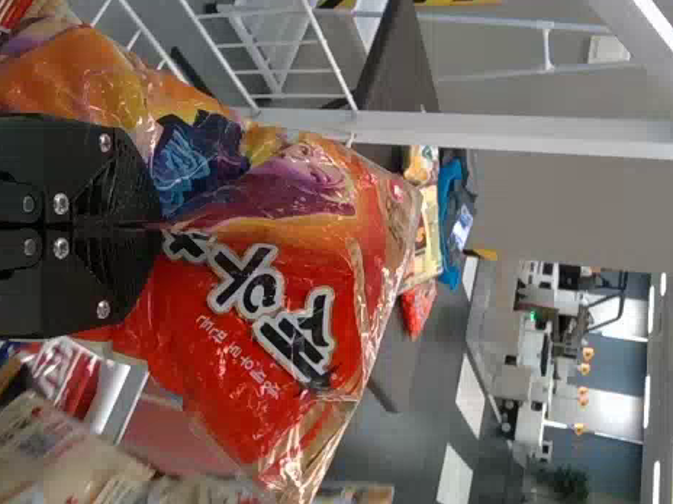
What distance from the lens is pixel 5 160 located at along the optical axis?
4.50 inches

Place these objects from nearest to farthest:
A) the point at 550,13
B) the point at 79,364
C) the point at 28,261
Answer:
1. the point at 28,261
2. the point at 79,364
3. the point at 550,13

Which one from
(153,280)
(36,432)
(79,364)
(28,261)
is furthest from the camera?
(79,364)

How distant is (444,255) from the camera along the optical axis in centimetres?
148.3

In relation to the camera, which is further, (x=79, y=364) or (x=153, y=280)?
(x=79, y=364)

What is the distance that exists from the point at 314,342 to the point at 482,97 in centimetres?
170.5

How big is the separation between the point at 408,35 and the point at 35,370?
1.146 m

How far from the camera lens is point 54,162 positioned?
0.418ft

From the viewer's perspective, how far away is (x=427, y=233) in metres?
1.249

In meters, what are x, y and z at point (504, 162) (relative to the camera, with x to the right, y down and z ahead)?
(0.536, -0.287, 1.804)

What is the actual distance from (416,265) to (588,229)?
3.307ft

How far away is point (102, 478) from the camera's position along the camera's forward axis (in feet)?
0.785

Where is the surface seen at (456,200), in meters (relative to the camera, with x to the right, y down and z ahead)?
(0.315, -0.137, 1.495)

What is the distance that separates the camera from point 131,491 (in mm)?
240

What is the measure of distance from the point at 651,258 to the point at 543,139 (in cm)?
194.8

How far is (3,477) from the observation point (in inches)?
8.78

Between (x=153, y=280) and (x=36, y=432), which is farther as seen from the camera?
(x=36, y=432)

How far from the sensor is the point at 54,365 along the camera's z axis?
0.313m

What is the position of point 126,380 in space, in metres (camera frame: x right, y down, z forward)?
(-0.121, 0.074, 0.337)

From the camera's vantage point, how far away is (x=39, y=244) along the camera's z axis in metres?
0.123

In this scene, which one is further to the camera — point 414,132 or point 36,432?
point 414,132

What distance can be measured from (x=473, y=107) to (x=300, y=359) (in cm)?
170.5

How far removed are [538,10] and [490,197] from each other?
0.632 metres
